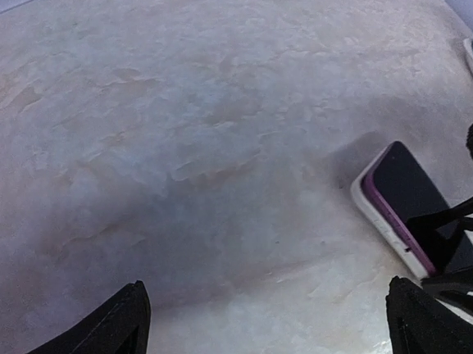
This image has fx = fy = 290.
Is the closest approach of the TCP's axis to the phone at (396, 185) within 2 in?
no
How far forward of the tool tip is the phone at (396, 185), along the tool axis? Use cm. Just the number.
11.2
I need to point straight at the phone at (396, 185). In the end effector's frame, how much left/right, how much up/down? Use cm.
right: 10.1, down: 2.2
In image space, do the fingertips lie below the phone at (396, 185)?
yes
